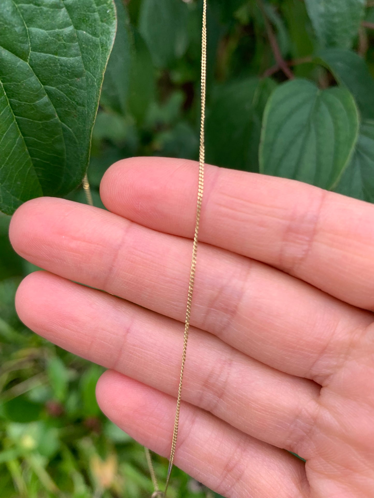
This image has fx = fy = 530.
> Estimate the camera's range to the green leaf at column 308, row 133. I need it in centimetres. Round it.
20
> How much jaw opening does the green leaf at column 308, row 133 require (centimetres)? Round it.
4
